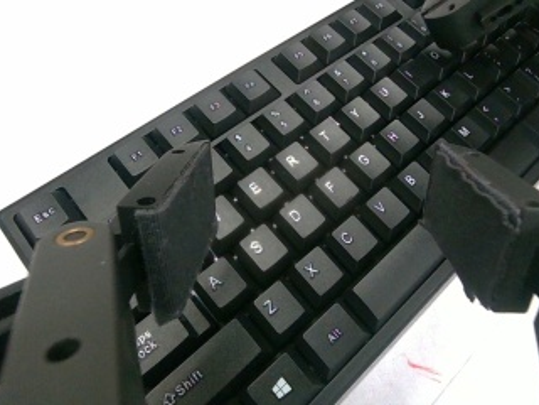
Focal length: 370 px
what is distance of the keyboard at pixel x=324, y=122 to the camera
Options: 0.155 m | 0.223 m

0.155 m

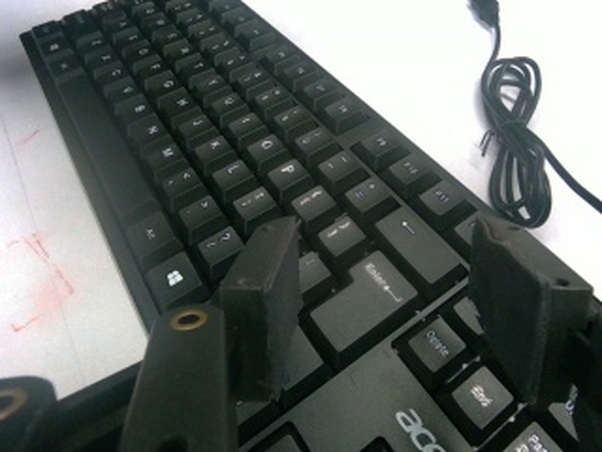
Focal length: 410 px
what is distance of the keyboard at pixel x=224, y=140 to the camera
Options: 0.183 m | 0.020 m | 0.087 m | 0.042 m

0.183 m

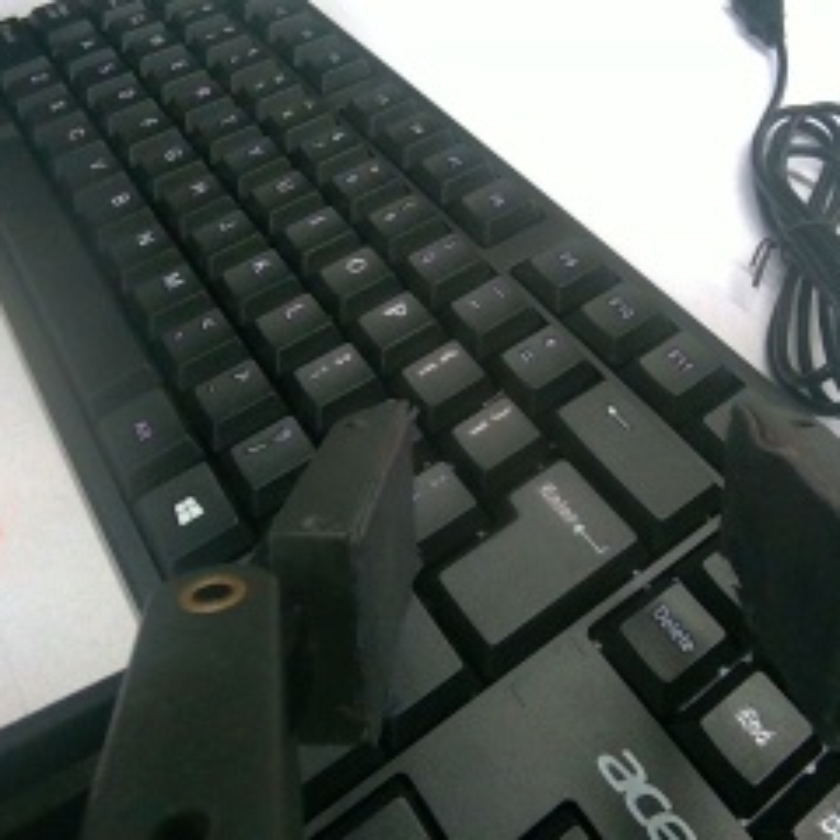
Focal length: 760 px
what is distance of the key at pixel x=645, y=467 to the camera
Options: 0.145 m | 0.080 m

0.145 m

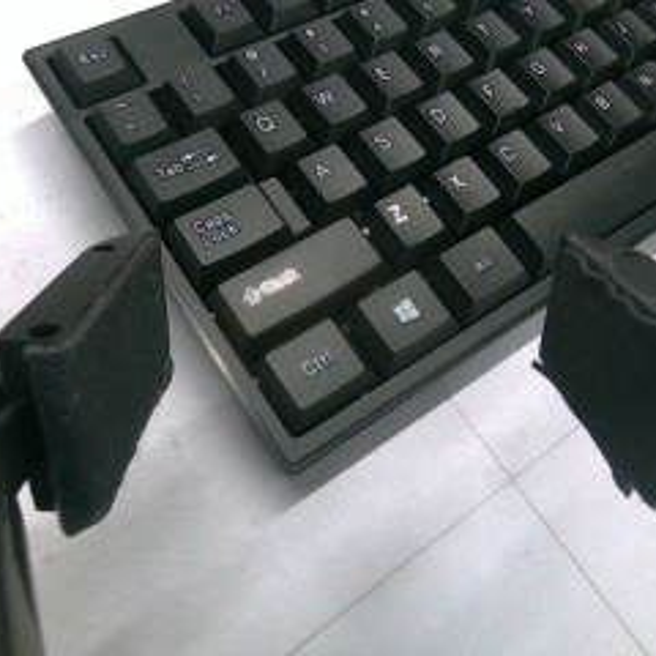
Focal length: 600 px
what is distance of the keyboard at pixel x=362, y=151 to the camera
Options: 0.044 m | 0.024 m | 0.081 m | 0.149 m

0.149 m

